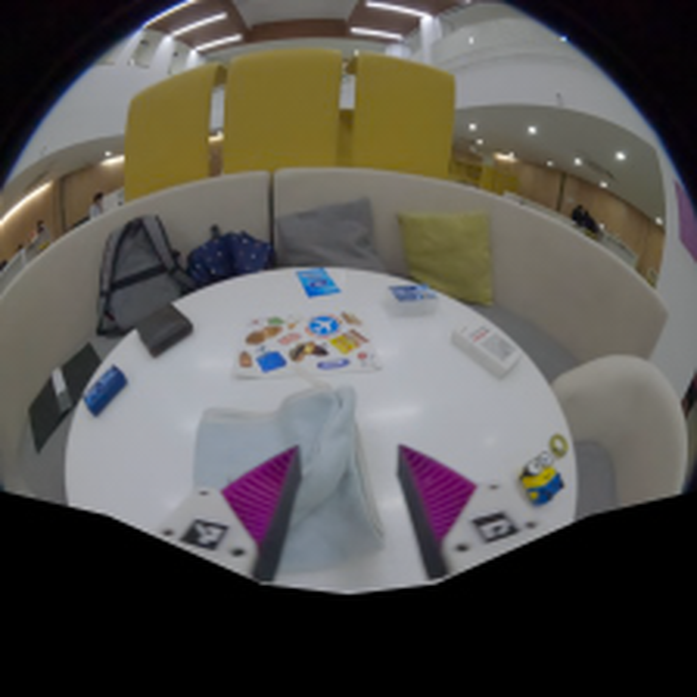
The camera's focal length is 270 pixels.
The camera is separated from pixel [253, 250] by 1.028 m.
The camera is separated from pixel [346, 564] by 0.193 m.
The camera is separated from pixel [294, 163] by 1.057 m.
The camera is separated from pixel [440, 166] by 1.181 m.
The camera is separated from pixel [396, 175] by 1.027 m.
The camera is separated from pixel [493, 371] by 0.392 m.
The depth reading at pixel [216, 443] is 0.272 m.
